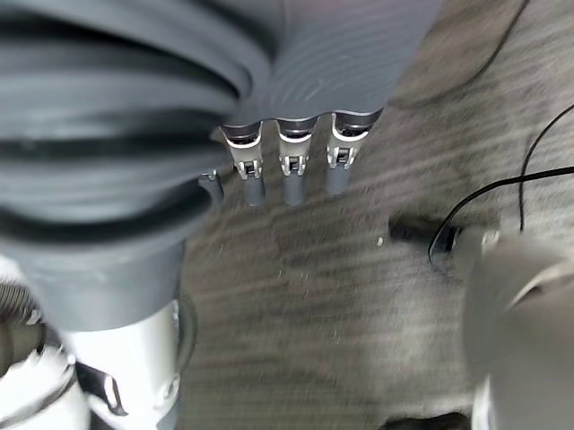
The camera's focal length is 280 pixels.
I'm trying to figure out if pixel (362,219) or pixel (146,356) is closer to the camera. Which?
pixel (146,356)

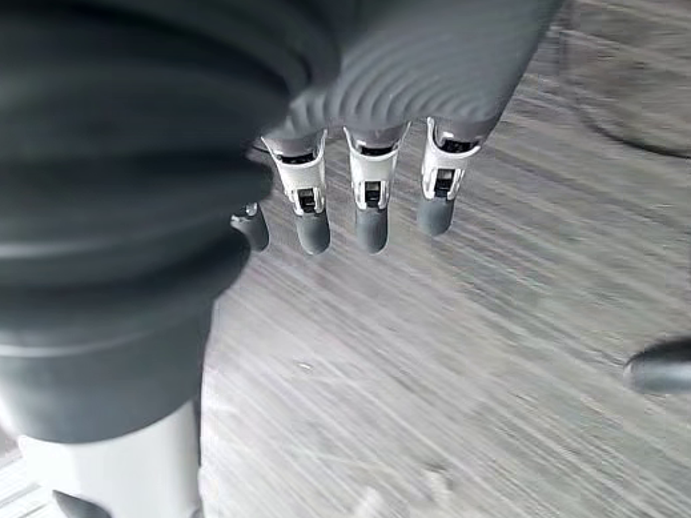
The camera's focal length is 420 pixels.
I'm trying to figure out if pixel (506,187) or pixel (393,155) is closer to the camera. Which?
pixel (393,155)

